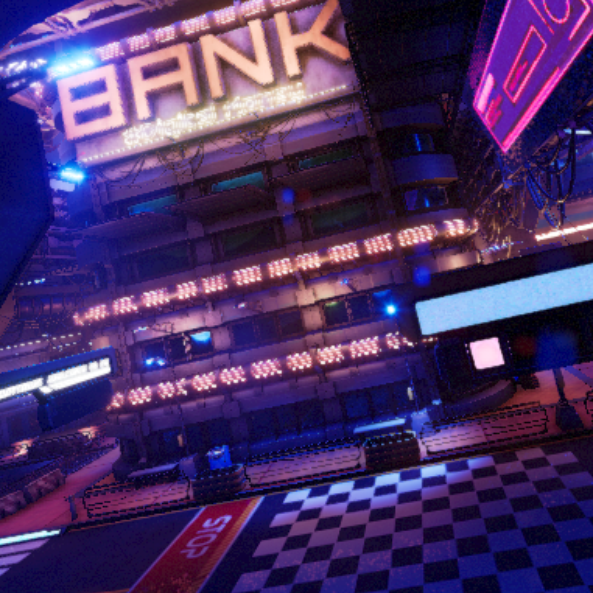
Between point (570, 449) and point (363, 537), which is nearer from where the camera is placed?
point (363, 537)

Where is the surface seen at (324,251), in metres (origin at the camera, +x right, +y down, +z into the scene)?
(1.48, -2.32, 24.33)

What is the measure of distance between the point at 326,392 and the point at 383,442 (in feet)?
15.9

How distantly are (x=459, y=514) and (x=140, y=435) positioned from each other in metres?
17.6

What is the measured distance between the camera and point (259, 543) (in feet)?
58.8

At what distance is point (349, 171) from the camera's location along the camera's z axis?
75.6ft

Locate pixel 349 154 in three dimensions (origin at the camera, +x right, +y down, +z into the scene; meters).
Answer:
(2.87, -7.54, 25.35)

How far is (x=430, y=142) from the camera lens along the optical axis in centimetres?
2566

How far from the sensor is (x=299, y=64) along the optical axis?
76.8 feet

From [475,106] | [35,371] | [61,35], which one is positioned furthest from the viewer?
[61,35]

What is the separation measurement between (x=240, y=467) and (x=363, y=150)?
1610 centimetres

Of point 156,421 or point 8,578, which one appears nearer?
point 8,578

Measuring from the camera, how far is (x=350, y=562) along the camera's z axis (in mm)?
15163

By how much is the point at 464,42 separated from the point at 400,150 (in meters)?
7.84

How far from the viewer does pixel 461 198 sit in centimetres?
2660

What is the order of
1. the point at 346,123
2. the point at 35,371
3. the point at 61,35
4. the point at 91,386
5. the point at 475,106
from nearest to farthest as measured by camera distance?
the point at 35,371
the point at 91,386
the point at 475,106
the point at 346,123
the point at 61,35

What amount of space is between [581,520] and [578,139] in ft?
43.0

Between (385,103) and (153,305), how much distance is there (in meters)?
15.7

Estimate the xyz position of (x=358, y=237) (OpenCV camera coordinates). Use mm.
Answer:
(3243, -3080, 24783)

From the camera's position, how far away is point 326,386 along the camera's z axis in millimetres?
25499

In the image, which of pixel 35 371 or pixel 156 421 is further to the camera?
pixel 156 421

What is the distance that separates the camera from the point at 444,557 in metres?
14.0

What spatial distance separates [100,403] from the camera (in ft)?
50.8
